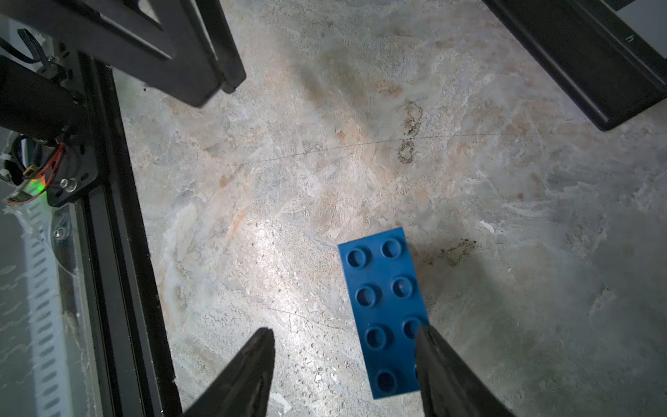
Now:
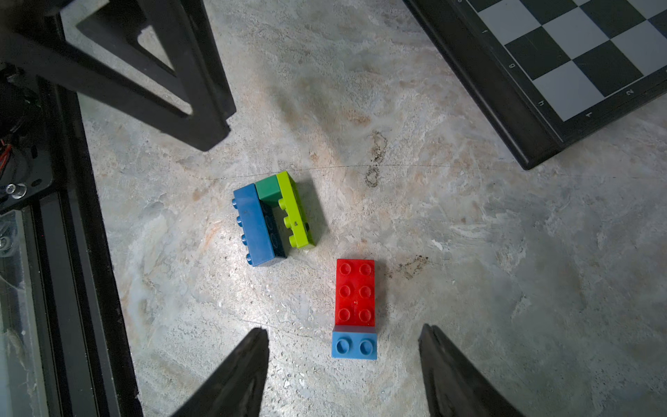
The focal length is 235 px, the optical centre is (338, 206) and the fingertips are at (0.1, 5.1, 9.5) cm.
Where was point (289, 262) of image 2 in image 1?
[316, 248]
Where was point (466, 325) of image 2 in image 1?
[527, 321]
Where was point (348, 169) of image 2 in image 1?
[378, 145]
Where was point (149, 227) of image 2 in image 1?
[181, 215]
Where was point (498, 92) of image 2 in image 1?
[563, 37]
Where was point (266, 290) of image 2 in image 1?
[294, 278]
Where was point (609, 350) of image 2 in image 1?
out of view
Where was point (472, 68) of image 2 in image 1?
[528, 13]
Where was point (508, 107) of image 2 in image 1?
[578, 54]
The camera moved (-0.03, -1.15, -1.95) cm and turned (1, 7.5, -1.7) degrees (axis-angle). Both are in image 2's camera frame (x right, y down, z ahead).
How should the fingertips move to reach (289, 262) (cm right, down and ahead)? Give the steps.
Same point in image 1: (316, 248)
Lens distortion: small, but non-square pixels can throw off triangulation
Depth ≈ 21.2 cm
Right of the camera ≈ -4.5 cm
Down from the camera ≈ 4.8 cm
Offset = (right, down, depth) − fingertips = (-4.5, 4.8, 21.2) − (0.1, 5.1, 9.5) = (-4.6, -0.3, 11.7) cm
If I closed now, would that point be between the fingertips? no
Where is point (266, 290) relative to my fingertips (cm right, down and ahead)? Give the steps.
Same point in image 1: (294, 278)
Lens distortion: small
With the camera's turn undone = (294, 278) rotated by (-1, -7.5, 1.7) degrees = (259, 283)
Disparity in x = 259 − 266 = -7 px, too small to triangulate
Depth ≈ 20.8 cm
Right of the camera ≈ -6.4 cm
Down from the camera ≈ 7.0 cm
Offset = (right, down, depth) − fingertips = (-6.4, 7.0, 20.8) − (0.1, 5.1, 9.5) = (-6.5, 1.9, 11.3) cm
If I closed now, would that point be between the fingertips? no
